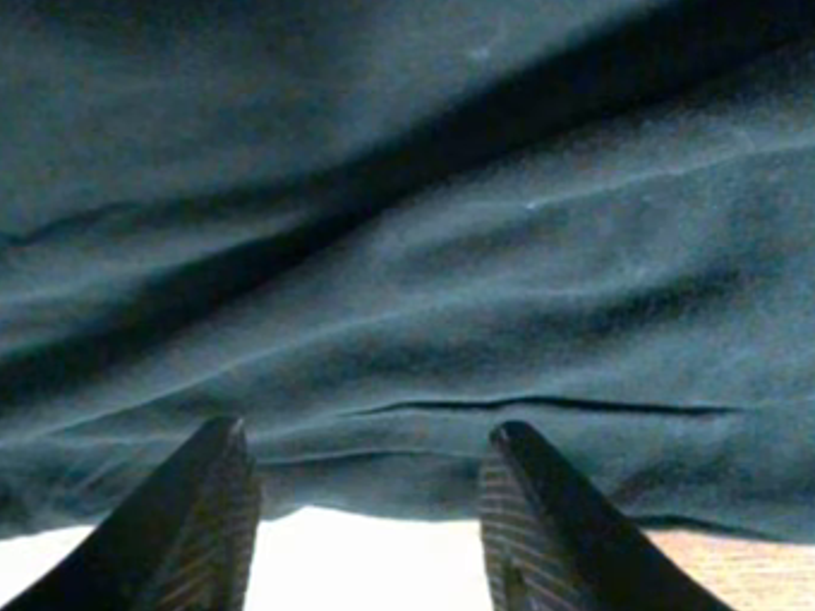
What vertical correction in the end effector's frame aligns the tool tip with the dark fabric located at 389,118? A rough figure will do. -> It's 3 cm up in the gripper's frame.
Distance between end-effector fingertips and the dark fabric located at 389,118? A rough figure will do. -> Distance is 7 cm.
